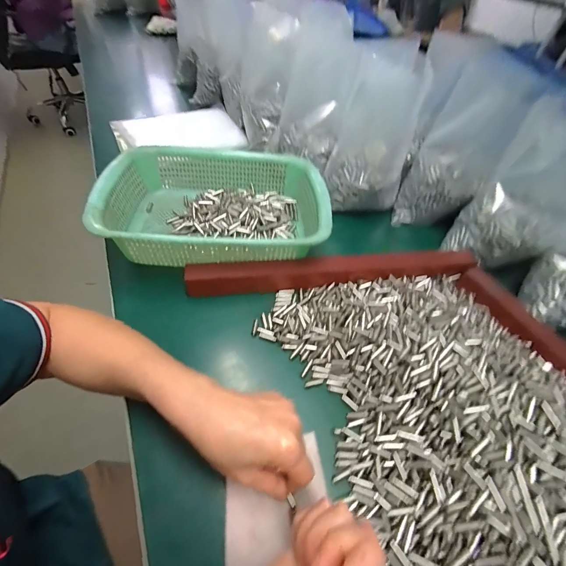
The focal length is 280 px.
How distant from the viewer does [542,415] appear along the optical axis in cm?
25.4

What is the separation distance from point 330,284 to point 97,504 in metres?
0.425

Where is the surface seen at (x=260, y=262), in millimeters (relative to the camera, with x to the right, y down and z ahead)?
(-29, -27, 370)

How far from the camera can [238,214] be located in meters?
0.430

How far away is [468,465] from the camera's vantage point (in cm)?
23.4

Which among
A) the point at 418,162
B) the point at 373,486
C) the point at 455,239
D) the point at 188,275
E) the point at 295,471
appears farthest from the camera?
the point at 418,162

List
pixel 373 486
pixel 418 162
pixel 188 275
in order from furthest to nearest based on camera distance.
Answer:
pixel 418 162, pixel 188 275, pixel 373 486

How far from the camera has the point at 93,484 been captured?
1.287 feet

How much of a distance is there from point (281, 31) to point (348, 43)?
151 mm

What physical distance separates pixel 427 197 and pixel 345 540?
18.08 inches

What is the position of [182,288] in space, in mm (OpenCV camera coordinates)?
(-135, 8, 379)

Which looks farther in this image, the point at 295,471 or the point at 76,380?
the point at 76,380

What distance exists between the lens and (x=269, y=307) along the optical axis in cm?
36.9

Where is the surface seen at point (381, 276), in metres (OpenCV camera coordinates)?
(0.136, -0.009, 0.393)

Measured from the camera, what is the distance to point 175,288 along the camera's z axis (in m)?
0.379

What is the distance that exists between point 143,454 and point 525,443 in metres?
0.331

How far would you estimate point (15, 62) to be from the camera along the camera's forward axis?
173.4 cm

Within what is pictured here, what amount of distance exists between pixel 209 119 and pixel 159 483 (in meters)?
0.670

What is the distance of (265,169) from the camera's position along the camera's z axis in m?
0.482

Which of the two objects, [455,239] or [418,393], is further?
[455,239]

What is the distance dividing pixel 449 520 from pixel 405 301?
0.674 ft

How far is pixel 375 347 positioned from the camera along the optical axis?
12.17 inches

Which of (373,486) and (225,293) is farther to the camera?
(225,293)
